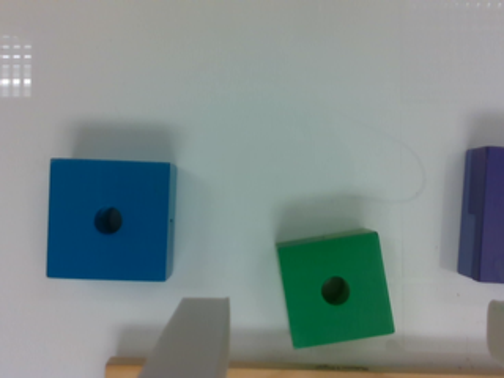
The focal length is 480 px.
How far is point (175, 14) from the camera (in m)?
0.31
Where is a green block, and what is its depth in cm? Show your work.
Location: (333, 273)
Edge pixels: (327, 237), (344, 341)
Span in pixels = sqrt((344 - 327)**2 + (341 - 237)**2) = 105 px
Actual span ~ 6.0 cm
Depth = focal length * actual span / span in pixels = 480 * 6.0 / 105 = 27.4 cm
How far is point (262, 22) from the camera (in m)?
0.31
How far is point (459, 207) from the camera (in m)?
0.31
